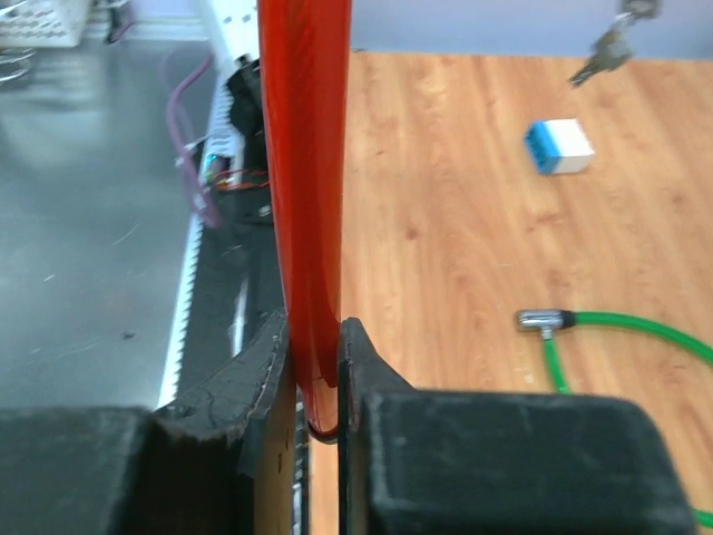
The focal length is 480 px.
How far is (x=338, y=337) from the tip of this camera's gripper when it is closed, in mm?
34

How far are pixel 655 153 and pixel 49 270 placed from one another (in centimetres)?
75.9

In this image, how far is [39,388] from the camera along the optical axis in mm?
423

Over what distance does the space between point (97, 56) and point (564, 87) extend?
688 mm

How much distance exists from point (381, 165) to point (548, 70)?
1.111 feet

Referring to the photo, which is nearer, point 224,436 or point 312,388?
point 224,436

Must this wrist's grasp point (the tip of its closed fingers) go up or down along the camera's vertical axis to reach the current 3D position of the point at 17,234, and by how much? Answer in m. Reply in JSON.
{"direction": "up", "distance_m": 0.053}

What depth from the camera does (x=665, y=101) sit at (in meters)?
0.712

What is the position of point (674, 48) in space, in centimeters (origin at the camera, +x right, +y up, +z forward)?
(53.0, 36.5, 80.9)

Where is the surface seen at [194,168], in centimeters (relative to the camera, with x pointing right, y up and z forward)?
(-19.9, 12.1, 57.6)

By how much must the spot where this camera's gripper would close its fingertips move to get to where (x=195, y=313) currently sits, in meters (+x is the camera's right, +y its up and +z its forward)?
(-0.150, -0.029, 0.323)

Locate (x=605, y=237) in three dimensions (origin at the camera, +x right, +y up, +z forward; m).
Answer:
(0.291, 0.035, 0.568)

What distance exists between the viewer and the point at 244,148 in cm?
57.7

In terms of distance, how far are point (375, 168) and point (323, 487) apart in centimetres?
37.0

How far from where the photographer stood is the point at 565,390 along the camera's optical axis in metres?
0.456

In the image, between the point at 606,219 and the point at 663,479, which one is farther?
the point at 606,219

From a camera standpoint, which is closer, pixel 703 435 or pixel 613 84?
pixel 703 435

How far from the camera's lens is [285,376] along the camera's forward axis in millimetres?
102

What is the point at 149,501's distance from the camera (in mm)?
39

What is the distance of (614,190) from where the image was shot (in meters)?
0.610

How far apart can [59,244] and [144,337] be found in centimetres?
15.6

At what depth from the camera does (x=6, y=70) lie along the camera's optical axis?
25.29 inches

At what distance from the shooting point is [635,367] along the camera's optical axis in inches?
19.00

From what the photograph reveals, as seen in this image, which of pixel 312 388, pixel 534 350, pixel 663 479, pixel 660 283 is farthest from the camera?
pixel 660 283

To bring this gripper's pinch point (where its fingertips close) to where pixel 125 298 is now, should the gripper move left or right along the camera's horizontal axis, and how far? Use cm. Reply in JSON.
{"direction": "left", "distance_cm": 22.4}

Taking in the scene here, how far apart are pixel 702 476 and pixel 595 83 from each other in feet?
1.798

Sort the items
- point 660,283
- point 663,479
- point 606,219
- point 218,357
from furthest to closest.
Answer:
point 606,219, point 660,283, point 218,357, point 663,479
